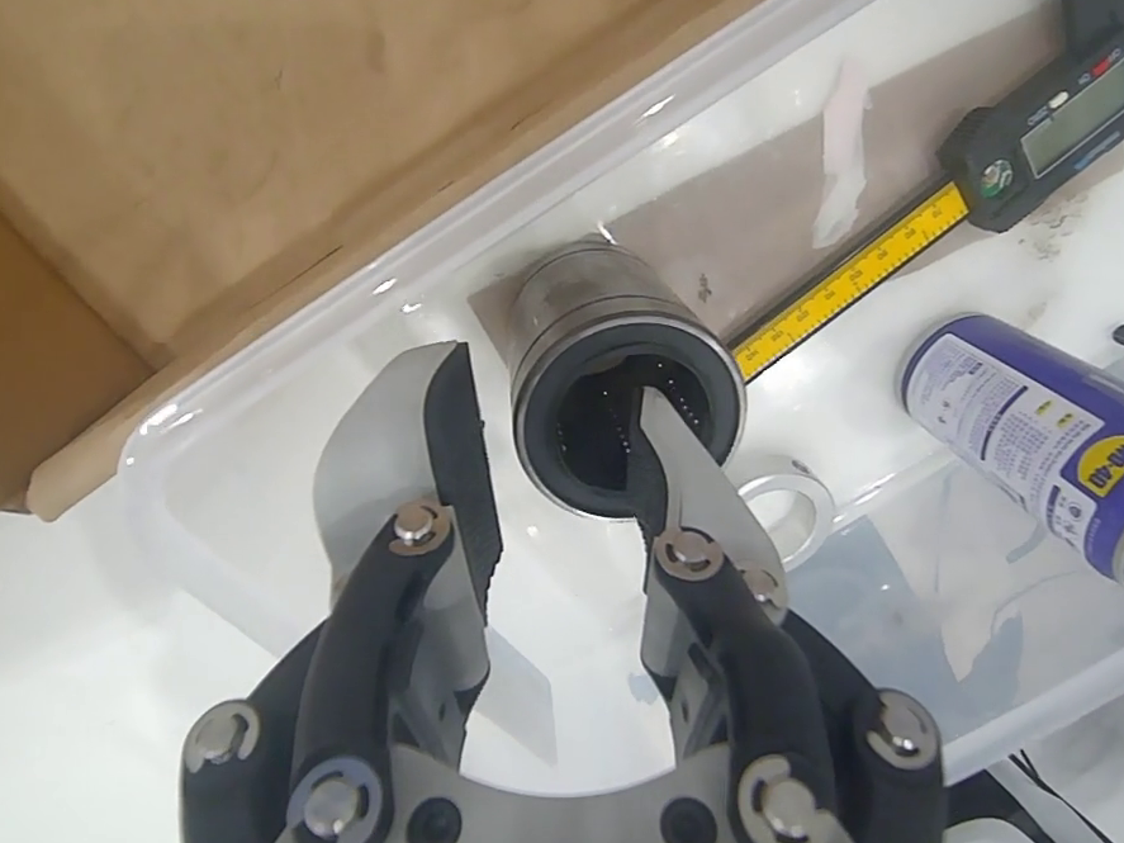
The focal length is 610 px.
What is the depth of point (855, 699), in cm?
7.5
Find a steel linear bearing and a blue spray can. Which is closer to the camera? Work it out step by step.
Steel linear bearing: at (612, 308), depth ~ 12.7 cm
Blue spray can: at (1079, 464), depth ~ 14.9 cm
Comparison: 12.7 < 14.9
Answer: steel linear bearing
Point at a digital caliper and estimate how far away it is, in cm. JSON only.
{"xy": [1067, 121], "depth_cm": 16.6}
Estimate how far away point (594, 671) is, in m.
0.27
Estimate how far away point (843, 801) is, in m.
0.07
